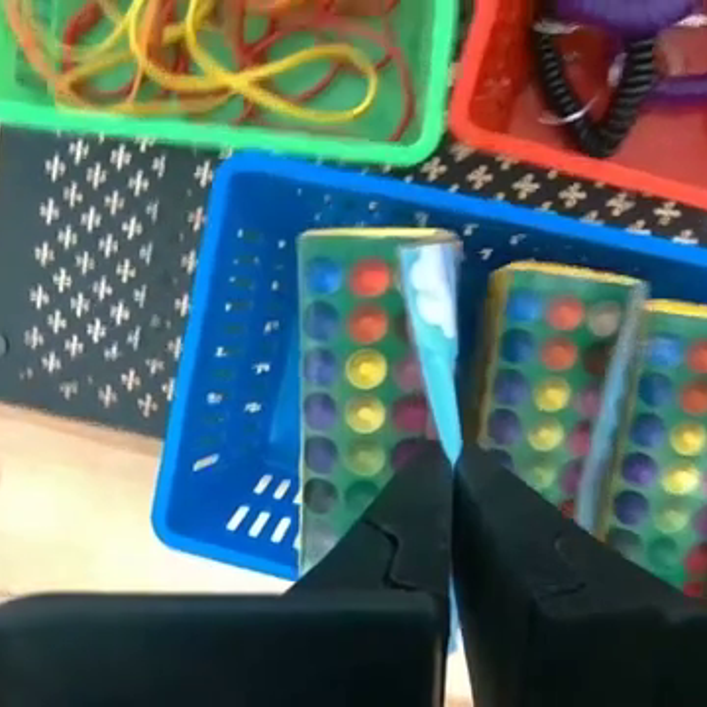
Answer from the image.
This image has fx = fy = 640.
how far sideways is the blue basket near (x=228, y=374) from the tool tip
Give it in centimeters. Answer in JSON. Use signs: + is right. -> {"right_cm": -6.1}
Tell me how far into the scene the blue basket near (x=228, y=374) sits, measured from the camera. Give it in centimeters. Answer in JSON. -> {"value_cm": 19.2}
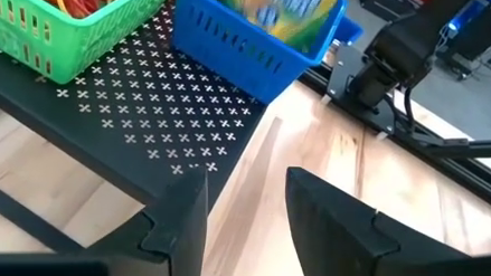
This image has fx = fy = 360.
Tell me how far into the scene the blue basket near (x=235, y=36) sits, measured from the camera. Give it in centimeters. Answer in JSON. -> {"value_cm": 24.6}
